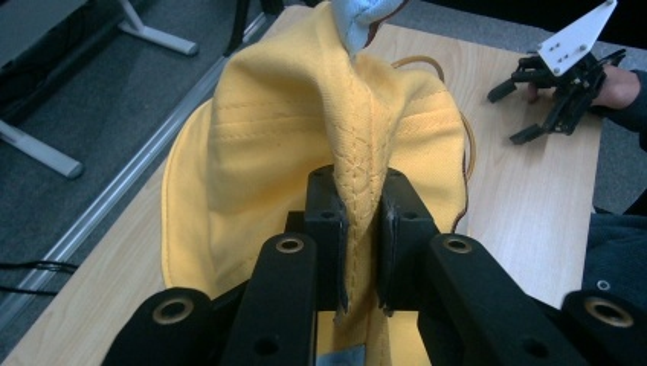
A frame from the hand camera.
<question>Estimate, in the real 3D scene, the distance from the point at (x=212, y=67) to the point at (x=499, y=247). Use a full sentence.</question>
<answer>The Euclidean distance from the point at (x=212, y=67) to the point at (x=499, y=247) measures 1431mm.</answer>
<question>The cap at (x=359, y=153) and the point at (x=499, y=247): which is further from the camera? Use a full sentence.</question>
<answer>In terms of distance to the camera, between the cap at (x=359, y=153) and the point at (x=499, y=247) the larger belongs to the point at (x=499, y=247).</answer>
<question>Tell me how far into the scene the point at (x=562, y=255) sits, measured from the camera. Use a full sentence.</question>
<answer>The distance between the camera and the point at (x=562, y=255) comes out to 411mm.</answer>
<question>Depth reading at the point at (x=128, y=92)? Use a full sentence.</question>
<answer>The distance between the camera and the point at (x=128, y=92) comes out to 1472mm.</answer>
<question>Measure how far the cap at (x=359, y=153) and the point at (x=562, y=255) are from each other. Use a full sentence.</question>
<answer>The point at (x=562, y=255) lies at a distance from the cap at (x=359, y=153) of about 444mm.</answer>
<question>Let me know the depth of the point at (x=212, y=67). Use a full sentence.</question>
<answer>The point at (x=212, y=67) appears at a camera distance of 1495mm.</answer>
